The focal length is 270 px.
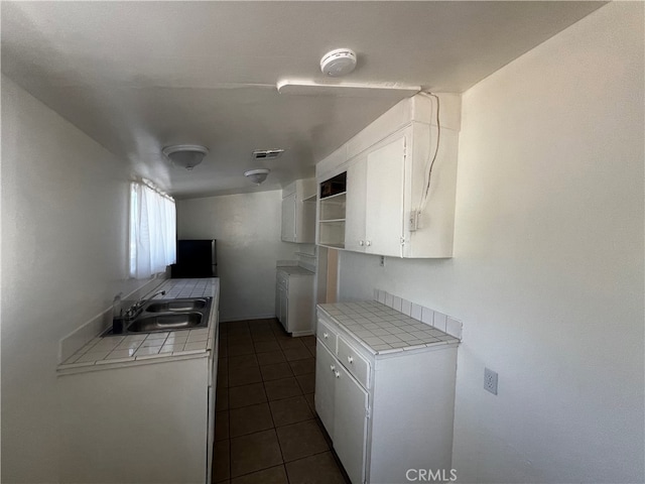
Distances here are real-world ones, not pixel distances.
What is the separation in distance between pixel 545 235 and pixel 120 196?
8.72ft

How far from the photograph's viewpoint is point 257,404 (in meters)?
2.50

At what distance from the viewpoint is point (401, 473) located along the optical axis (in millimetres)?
1543

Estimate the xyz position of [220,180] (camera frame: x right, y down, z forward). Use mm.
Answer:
(-1214, -724, 3221)

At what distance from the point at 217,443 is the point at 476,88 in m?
2.91

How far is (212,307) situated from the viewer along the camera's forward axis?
245cm

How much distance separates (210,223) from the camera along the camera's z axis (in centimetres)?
467

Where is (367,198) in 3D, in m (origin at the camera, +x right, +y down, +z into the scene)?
(0.31, -0.30, 1.88)

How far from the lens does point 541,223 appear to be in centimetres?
118

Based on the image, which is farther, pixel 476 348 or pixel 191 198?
pixel 191 198

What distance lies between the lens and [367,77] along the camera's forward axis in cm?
118

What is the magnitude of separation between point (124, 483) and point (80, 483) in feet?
0.63

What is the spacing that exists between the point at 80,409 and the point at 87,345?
35 centimetres

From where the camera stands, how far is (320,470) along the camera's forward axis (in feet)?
6.00

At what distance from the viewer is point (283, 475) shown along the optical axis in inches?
70.4

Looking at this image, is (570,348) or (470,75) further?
(470,75)

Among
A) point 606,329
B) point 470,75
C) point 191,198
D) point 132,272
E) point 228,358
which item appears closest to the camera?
point 606,329

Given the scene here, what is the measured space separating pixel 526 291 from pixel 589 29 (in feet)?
3.40

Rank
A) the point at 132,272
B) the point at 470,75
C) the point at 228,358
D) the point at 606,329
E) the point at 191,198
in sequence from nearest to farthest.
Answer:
1. the point at 606,329
2. the point at 470,75
3. the point at 132,272
4. the point at 228,358
5. the point at 191,198

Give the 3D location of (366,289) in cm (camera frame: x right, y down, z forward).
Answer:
(44, 48, 270)

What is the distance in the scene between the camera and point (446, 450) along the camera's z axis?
1.63 m

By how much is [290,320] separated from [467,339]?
2917 mm
